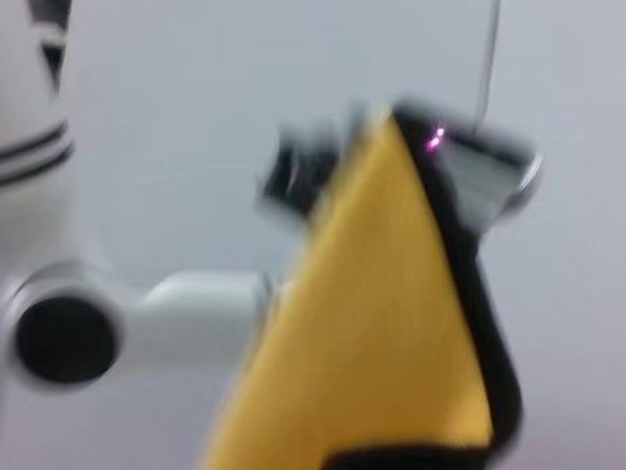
distance from the surface at x=623, y=148 to the surface at x=537, y=294? Roughly is fine. My estimate is 6 inches.
In this picture, how far from the camera is the surface at x=623, y=148? Roughly is fine. Approximately 27 inches.
the surface at x=537, y=294 further than 40 inches from cam
Return a boolean. False
Find the distance between the surface at x=578, y=414 and the camera. Roughly is fine. 27 inches or so.
Is it more than 40 inches from the camera to the surface at x=210, y=214? Return a boolean. False
Let me know the depth of the surface at x=541, y=89. Roughly is fine. Looks like 28 inches.
Tell me the distance between the surface at x=136, y=45 and the surface at x=578, y=414. Roughly is fine. They're about 20 inches apart.
What is the direct line distance between the surface at x=541, y=89 and the surface at x=595, y=169? Roughly is fine. Best guess: 3 inches.
